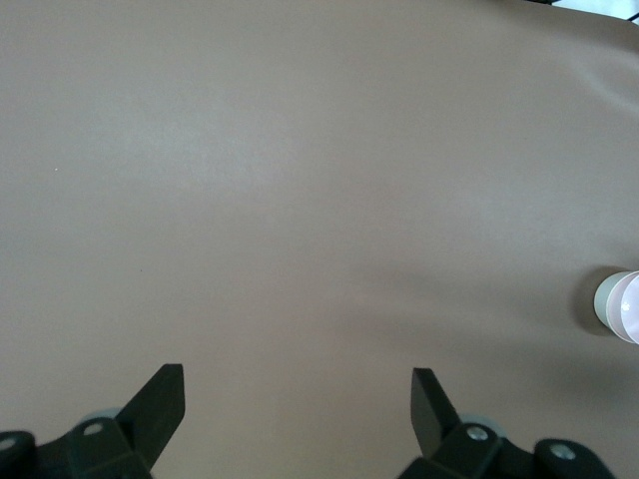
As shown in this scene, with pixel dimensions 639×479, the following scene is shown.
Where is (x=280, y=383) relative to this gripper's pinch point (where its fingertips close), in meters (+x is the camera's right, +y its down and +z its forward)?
(-0.061, 0.174, 0.486)

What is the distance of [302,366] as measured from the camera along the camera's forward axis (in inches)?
25.54

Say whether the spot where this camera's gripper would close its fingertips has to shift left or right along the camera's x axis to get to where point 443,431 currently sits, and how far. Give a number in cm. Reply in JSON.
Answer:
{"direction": "right", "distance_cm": 4.6}

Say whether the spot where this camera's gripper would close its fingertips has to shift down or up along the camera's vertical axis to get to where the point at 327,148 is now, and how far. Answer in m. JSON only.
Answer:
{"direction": "up", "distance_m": 0.215}

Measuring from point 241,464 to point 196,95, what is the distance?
0.62 m

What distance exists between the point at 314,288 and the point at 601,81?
1.881 feet

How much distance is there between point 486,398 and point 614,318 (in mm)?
236

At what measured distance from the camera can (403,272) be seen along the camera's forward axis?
2.095 ft

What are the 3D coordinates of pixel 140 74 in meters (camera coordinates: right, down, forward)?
(-0.287, -0.267, 0.605)

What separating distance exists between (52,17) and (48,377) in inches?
22.79

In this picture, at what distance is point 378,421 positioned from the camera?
658mm

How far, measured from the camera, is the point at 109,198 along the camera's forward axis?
620mm

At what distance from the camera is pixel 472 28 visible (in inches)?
23.94

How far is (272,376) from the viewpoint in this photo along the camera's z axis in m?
0.65

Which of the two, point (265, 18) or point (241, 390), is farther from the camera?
point (241, 390)

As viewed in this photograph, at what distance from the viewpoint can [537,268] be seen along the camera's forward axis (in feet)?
2.10

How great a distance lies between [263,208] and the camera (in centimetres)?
62.6

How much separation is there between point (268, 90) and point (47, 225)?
418 millimetres

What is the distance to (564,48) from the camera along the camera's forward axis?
2.011 ft

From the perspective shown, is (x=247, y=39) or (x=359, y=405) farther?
(x=359, y=405)

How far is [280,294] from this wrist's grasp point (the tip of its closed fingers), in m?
0.48

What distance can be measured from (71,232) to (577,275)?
84.0cm

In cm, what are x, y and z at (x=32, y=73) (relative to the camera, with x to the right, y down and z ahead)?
(-45.5, -26.8, 60.2)

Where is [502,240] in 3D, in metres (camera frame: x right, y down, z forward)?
(0.298, -0.005, 0.637)

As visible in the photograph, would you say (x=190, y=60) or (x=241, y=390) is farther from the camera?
(x=241, y=390)
